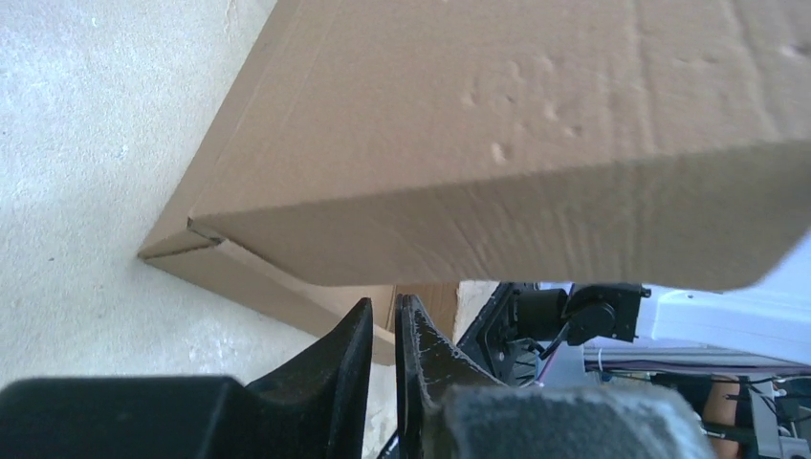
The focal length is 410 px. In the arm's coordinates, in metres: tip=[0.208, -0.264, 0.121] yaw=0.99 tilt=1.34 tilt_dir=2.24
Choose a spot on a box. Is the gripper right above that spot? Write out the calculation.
Box: pixel (522, 139)
Going straight down, the gripper lands at: (222, 321)
Error right in the picture ≈ -0.027 m, ignoring height (the point only appears right of the landing spot because of the viewpoint)
Error up in the picture ≈ 0.030 m
Picture right, in the arm's axes = (cos(yaw), sin(yaw)) = (cos(0.99), sin(0.99)) = (0.549, 0.836)
Picture up, in the arm's axes = (-sin(yaw), cos(yaw)) = (-0.836, 0.549)
Move = error right × picture right + error up × picture up = -0.027 × (0.549, 0.836) + 0.030 × (-0.836, 0.549) = (-0.040, -0.006) m
Target = tip + move = (0.208, -0.264) + (-0.040, -0.006) = (0.168, -0.270) m
Distance to move = √((-0.040)² + (-0.006)²) = 0.040 m
Lined up (within 0.02 m)? 0.040 ≥ 0.02, so no
